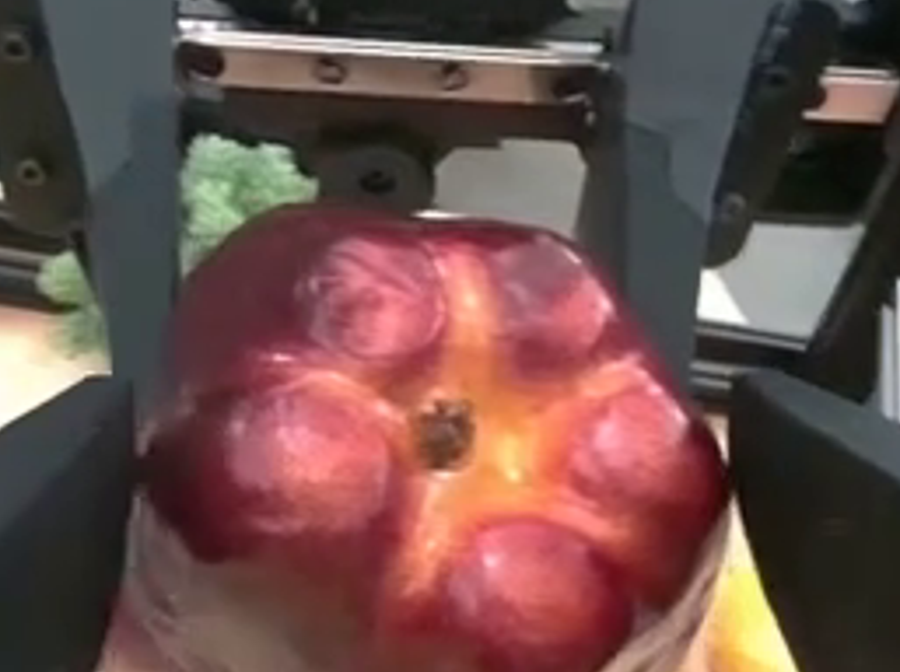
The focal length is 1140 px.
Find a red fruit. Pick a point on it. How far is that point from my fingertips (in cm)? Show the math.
Where the fingertips would meet: at (449, 425), depth ≈ 11.0 cm
Red fruit: at (432, 509), depth ≈ 9.8 cm
Ahead = object depth - fingertip depth = 9.8 - 11.0 = -1.2 cm
Right of the fingertips ≈ -0.3 cm
Down from the fingertips ≈ 0.5 cm
Straight-line distance = √(ahead² + right² + down²) = √((-1.2)² + (-0.3)² + 0.5²) = 1.3 cm
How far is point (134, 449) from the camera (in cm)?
10.4
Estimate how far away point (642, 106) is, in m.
0.16
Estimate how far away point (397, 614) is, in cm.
9.7
